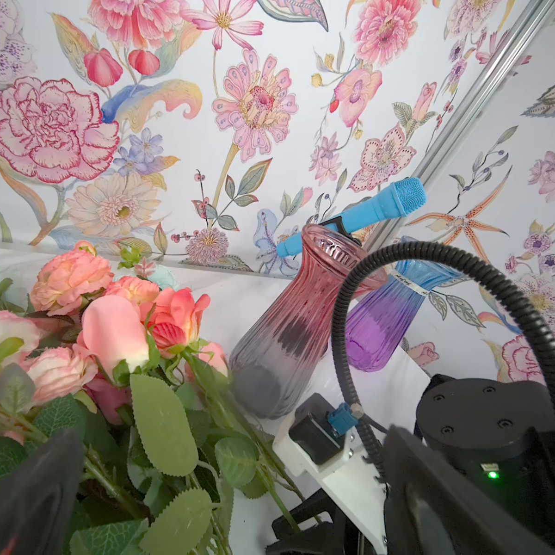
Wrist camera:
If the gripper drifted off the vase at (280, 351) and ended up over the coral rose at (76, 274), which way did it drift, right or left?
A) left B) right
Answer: A
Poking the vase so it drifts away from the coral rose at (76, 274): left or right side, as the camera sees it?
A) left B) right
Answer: A
